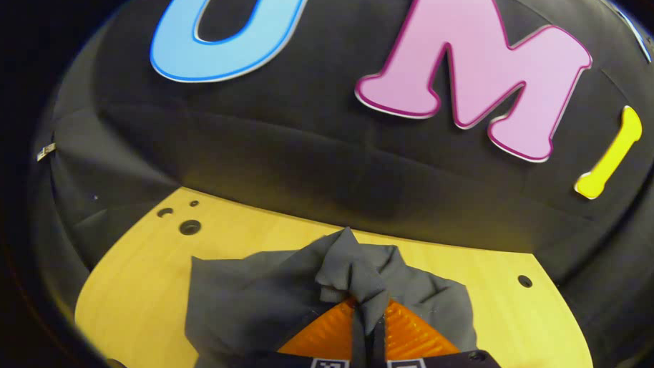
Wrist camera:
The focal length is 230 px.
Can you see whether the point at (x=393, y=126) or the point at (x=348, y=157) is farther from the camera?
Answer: The point at (x=348, y=157)
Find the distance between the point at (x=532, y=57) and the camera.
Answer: 18.1 cm
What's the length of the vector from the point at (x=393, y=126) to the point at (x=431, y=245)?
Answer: 35.5 cm
